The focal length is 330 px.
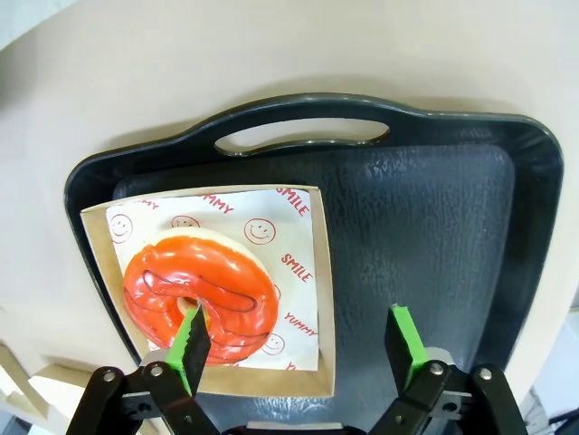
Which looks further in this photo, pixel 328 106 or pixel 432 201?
pixel 432 201

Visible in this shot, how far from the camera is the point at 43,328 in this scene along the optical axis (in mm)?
259

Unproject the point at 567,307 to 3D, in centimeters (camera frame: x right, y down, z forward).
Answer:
(24.0, 7.2, 20.9)

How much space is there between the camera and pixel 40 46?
0.474 feet

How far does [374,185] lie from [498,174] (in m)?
0.076

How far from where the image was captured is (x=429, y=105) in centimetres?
15.5

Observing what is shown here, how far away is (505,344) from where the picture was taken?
0.193 metres

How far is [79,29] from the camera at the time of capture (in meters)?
0.142

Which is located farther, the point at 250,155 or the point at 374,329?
the point at 374,329

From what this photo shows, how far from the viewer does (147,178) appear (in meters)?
0.178

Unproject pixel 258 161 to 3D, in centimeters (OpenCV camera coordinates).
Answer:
(-1.9, -3.3, 17.0)

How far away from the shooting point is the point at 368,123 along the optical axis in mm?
155

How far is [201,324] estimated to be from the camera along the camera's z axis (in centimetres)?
12.9

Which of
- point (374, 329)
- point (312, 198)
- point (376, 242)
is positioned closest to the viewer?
point (312, 198)

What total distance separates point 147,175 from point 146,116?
34mm

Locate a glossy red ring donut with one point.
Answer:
[200,294]

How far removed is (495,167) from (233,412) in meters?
0.292

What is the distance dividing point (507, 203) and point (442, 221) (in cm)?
4.5

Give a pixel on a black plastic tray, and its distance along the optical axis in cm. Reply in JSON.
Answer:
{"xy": [433, 227], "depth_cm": 18.0}
